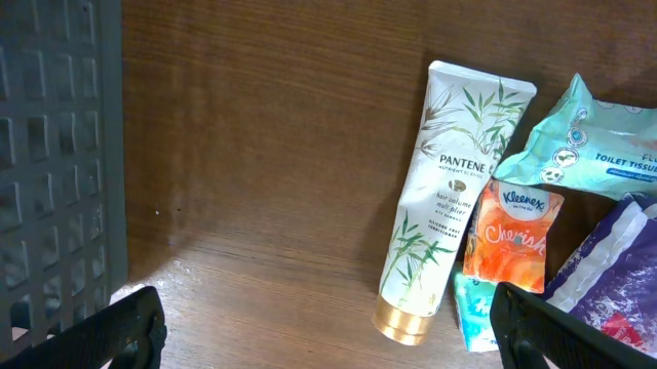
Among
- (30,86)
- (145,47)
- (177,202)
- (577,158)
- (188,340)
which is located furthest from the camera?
(188,340)

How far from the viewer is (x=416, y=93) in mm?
258

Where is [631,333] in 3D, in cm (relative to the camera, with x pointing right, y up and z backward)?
(19.7, -9.7, -21.5)

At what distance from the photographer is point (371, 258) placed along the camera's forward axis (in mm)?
297

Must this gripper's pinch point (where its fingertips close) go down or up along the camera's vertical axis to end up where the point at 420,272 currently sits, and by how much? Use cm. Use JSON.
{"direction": "down", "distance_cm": 3.1}

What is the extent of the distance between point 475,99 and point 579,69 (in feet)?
0.269

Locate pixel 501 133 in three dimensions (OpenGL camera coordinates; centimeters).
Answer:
(12.1, 3.6, -23.2)

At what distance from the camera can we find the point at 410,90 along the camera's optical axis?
0.848ft

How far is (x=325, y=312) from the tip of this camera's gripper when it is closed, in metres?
0.238

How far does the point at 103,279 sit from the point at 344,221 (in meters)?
0.216

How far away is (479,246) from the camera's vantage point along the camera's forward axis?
9.53 inches

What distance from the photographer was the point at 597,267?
231 mm

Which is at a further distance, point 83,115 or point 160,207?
point 160,207

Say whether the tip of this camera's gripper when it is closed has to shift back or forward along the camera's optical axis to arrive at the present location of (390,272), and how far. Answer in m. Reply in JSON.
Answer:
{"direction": "forward", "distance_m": 0.168}

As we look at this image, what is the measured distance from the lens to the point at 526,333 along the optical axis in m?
0.079

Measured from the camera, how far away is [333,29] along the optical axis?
0.255 meters

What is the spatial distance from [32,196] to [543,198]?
337mm

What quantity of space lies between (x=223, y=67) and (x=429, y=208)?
0.200 meters

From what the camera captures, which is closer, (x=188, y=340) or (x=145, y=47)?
(x=145, y=47)

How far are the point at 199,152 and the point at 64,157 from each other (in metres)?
0.097

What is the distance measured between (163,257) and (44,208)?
5.13 inches

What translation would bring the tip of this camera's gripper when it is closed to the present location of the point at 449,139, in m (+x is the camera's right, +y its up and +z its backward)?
(0.086, 0.066, -0.142)

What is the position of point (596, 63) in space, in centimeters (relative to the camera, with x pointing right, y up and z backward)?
(19.3, 8.8, -23.7)

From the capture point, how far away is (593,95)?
24.3cm

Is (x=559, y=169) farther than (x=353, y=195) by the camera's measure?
No

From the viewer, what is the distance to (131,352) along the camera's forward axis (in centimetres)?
8.2

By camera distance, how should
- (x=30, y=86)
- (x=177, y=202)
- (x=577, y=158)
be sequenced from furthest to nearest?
(x=177, y=202)
(x=577, y=158)
(x=30, y=86)
